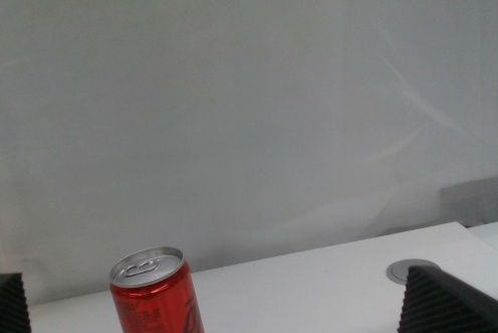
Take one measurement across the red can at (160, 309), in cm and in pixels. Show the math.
Physical size ≈ 5.3 cm
Edge pixels: (119, 319), (195, 301)
Size in the image = √((195 − 119)² + (319 − 301)²) = 78 px
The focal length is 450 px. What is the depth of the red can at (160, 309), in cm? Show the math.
Depth = focal length × physical size / size in the image = 450 × 5.3 / 78 = 30.6 cm
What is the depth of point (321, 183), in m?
0.620
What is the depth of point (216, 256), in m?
0.640
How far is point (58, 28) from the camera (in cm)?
54.4
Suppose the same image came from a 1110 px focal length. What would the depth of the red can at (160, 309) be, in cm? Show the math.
Depth = focal length × physical size / size in the image = 1110 × 5.3 / 78 = 75.4 cm
